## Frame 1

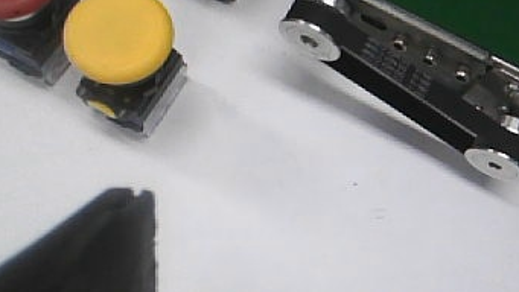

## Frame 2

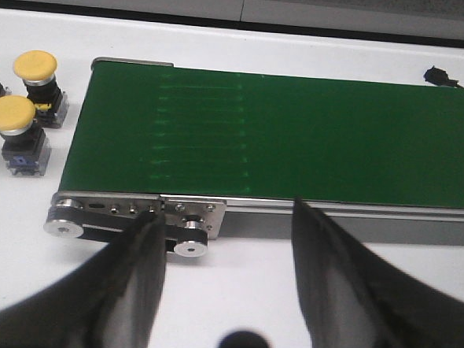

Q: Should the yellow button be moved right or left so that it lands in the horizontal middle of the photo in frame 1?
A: Right
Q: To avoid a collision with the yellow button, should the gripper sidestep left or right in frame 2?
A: Right
